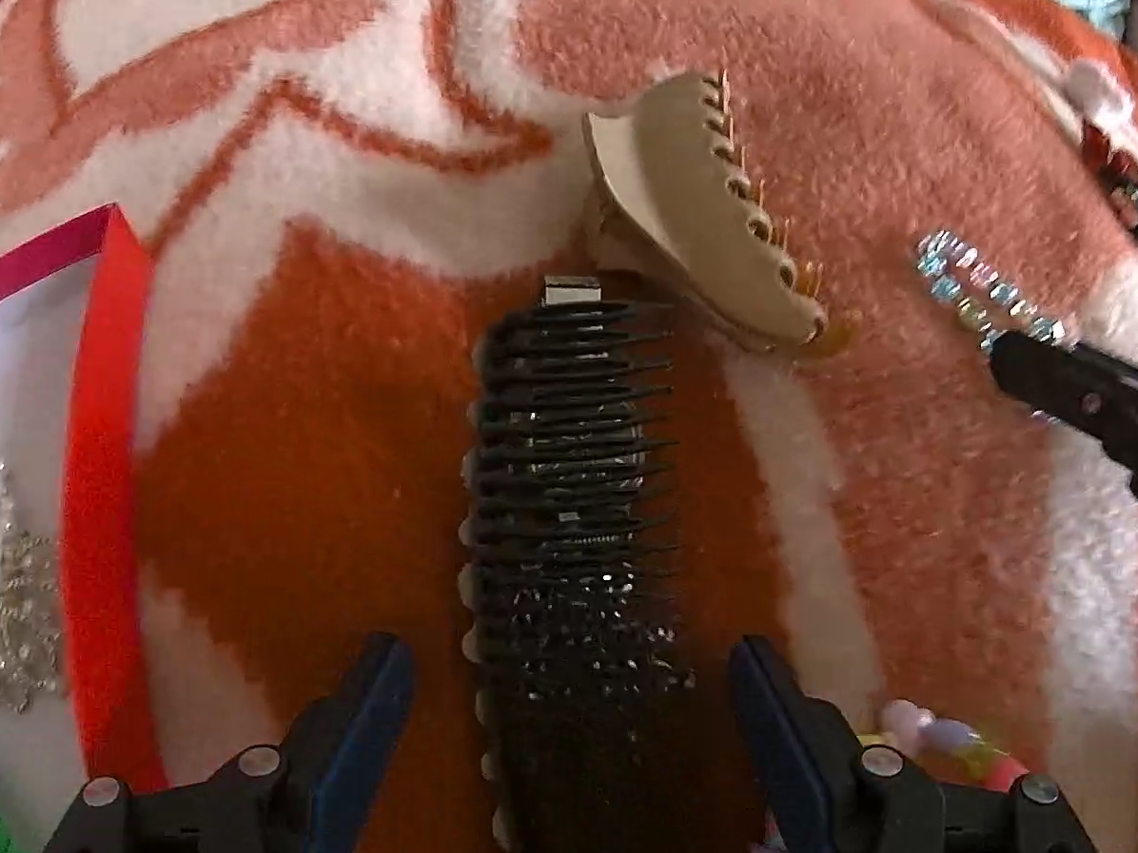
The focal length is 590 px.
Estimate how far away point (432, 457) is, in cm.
13.4
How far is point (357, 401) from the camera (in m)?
0.133
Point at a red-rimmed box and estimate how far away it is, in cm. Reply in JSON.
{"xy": [94, 440], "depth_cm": 9.4}
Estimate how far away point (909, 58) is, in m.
0.184
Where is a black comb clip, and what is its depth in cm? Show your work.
Pixel: (579, 592)
Endpoints: (470, 624), (674, 588)
Apparent size = sqrt((674 - 470)^2 + (624 - 588)^2) = 207 px
Actual size ≈ 4.4 cm
Depth = focal length * actual size / apparent size = 590 * 4.4 / 207 = 12.5 cm
